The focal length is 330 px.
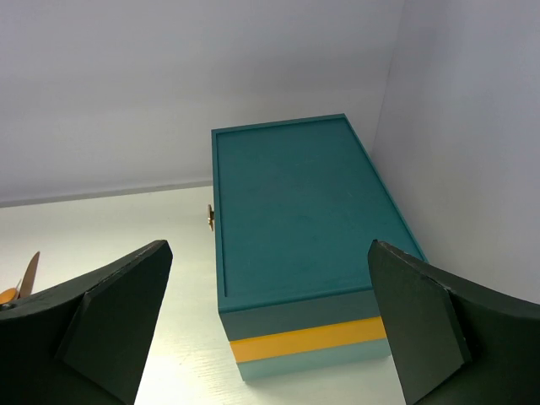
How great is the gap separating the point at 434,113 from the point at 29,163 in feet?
2.75

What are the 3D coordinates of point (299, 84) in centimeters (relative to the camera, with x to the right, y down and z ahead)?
(6.7, -23.6, 67.3)

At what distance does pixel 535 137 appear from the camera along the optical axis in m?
0.35

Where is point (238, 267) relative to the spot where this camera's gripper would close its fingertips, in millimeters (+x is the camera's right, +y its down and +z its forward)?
(-31, 51, 214)

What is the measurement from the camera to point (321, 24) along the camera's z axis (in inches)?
23.25

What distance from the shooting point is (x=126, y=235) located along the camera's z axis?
700 millimetres

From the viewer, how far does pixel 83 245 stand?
0.69 meters

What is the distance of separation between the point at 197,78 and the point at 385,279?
2.002 feet

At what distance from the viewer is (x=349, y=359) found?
496 millimetres

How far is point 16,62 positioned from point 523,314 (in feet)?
2.54

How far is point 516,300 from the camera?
7.7 centimetres

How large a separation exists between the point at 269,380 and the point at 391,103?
1.819 feet

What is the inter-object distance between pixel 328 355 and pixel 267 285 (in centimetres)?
19.6

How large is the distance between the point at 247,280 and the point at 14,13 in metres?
0.58

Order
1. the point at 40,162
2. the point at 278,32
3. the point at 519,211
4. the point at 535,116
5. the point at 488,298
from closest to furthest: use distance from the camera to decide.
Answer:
the point at 488,298 → the point at 535,116 → the point at 519,211 → the point at 278,32 → the point at 40,162

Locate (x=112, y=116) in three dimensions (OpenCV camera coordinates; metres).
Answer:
(-0.320, -0.176, 0.684)

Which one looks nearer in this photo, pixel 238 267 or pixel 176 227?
pixel 238 267

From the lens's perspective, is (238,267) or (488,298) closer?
(488,298)

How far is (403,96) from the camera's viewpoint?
616 mm

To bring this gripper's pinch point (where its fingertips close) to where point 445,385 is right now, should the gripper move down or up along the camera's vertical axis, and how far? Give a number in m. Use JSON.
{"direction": "down", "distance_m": 0.026}

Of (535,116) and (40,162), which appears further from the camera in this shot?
(40,162)

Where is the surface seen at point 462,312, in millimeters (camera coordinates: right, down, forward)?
(45, 26, 76)

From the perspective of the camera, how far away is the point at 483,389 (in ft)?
0.23

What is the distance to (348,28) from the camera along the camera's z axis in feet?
1.97

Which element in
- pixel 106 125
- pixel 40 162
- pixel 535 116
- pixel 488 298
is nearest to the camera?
pixel 488 298

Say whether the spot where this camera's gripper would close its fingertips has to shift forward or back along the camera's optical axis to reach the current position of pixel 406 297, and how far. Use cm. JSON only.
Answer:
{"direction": "back", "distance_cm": 4.3}

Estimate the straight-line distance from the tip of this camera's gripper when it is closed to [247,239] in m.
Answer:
0.24
